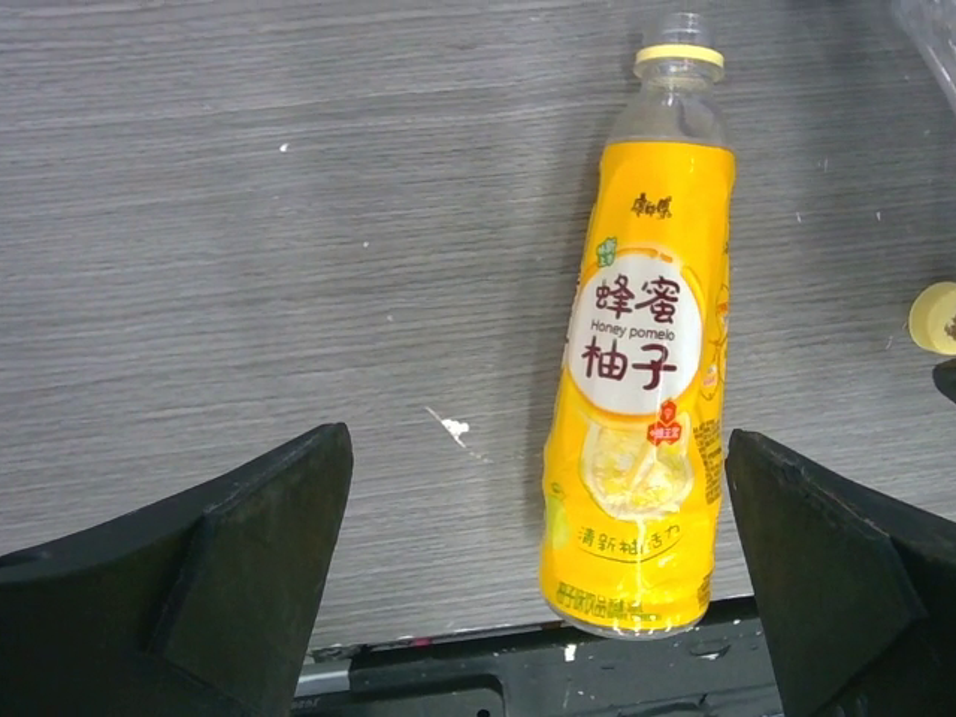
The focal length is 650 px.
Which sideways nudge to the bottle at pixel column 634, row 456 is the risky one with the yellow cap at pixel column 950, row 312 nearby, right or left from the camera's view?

Right

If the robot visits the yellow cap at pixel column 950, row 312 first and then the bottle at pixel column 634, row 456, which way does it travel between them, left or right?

Left

